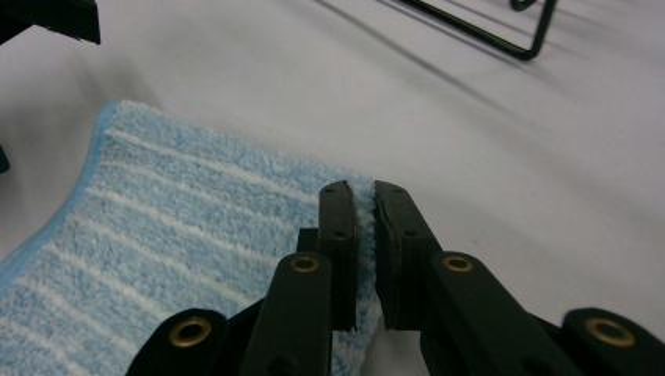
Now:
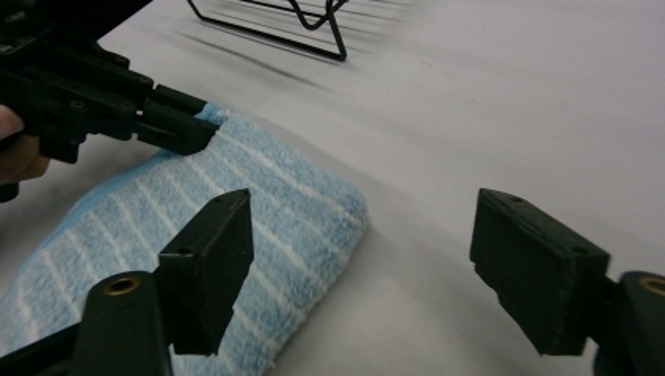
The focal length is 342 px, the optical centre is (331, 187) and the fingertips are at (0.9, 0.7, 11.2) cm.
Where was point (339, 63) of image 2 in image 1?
[520, 63]
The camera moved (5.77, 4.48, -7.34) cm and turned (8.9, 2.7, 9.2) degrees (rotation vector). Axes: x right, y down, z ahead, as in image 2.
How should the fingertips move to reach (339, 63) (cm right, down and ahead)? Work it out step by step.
Same point in image 1: (520, 63)
Lens distortion: small
Without the rotation = (520, 63) rotated by (-8.9, -2.7, -9.2) degrees = (475, 97)
Shift in x = 475 - 339 = 136 px
Pixels from centre = 475 - 331 = 144 px
Depth = (focal length · move right - pixels from centre · move ahead) / shift = (342 · 5.77 - 144 · (-7.34)) / 136 = (1973.34 - (-1056.96)) / 136 = 3030.3 / 136 = 22.3 cm
Right of the camera = (x - centre x) · depth / focal length = (339 - 331) · 22.3 / 342 = 0.5 cm
Down from the camera = (y - centre y) · depth / focal length = (63 - 187) · 22.3 / 342 = -8.1 cm
From the fingertips = (right, down, depth) - fingertips = (0.5, -8.1, 22.3) - (0.9, 0.7, 11.2) = (-0.4, -8.8, 11.1) cm
Between the fingers? no
